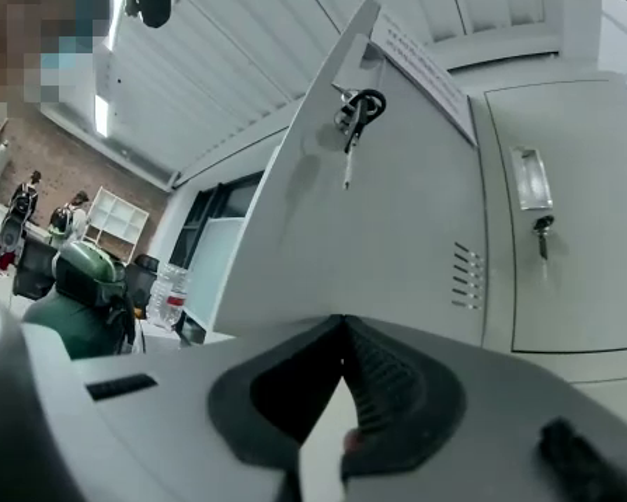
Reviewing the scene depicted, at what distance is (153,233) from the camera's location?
3.936m

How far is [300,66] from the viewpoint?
4.116 ft

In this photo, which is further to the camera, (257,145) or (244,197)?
(244,197)

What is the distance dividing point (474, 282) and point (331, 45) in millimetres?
1656

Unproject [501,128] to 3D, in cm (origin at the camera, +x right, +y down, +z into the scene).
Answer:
(29.3, -18.3, 21.7)

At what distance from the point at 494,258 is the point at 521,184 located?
0.366ft

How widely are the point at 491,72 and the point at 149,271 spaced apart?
383.8 centimetres

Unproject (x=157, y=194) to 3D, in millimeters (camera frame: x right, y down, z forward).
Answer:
(-3360, -1079, 3971)

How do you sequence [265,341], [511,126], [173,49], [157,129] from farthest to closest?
[157,129]
[173,49]
[511,126]
[265,341]

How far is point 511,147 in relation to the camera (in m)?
0.203

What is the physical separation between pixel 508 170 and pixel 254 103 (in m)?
2.215

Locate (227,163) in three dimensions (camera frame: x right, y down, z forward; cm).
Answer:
(-114.0, -110.0, 253.7)

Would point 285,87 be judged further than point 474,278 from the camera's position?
Yes

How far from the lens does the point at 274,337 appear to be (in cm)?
9.0

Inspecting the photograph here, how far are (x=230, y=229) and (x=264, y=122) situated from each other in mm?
1284

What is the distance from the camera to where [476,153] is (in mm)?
235

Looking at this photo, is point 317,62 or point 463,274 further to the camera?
point 317,62

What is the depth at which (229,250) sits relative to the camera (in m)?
2.308

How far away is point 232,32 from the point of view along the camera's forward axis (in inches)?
41.21

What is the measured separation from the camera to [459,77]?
2.505 feet

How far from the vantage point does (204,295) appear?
2376 millimetres

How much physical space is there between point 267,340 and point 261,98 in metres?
2.210

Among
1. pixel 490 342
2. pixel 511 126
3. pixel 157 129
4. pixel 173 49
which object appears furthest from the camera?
pixel 157 129
